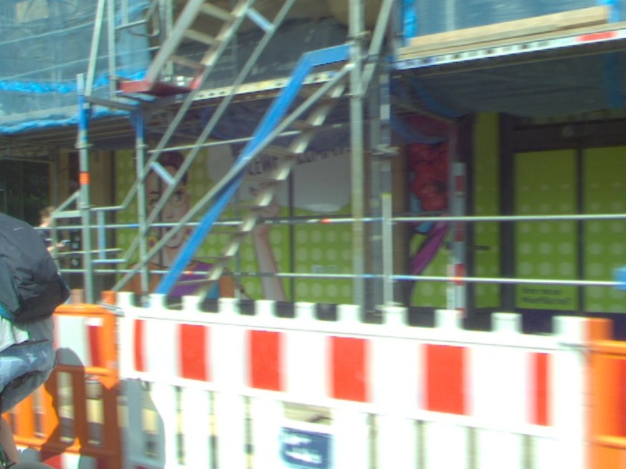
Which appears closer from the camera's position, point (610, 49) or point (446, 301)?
point (610, 49)

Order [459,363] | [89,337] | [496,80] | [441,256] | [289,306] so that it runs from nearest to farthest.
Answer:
[89,337]
[496,80]
[459,363]
[441,256]
[289,306]

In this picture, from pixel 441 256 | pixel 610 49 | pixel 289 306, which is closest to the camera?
pixel 610 49

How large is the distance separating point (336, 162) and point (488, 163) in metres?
1.82

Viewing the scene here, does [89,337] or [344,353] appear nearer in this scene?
[89,337]

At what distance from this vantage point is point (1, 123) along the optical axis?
864cm

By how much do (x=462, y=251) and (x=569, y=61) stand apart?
2058 mm

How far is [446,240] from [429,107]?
2.04m

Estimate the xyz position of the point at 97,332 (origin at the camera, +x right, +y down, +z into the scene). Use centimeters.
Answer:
(-83, 36, 271)

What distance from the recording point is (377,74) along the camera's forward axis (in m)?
5.30

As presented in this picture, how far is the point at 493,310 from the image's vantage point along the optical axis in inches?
315

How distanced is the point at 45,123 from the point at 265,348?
11.8 feet

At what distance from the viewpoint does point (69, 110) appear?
26.3ft

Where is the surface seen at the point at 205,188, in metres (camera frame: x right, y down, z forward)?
(-1.48, -0.60, 9.79)

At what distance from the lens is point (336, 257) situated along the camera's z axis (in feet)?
28.6

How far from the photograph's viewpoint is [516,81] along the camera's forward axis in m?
5.47

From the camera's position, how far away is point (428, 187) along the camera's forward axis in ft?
26.6

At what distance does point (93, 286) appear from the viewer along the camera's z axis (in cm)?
255

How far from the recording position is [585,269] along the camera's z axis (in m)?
7.77

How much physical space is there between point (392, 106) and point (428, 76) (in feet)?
1.20

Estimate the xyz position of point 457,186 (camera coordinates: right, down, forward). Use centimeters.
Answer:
(130, -41, 645)

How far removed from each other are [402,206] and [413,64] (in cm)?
269

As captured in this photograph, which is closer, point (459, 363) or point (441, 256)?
point (459, 363)
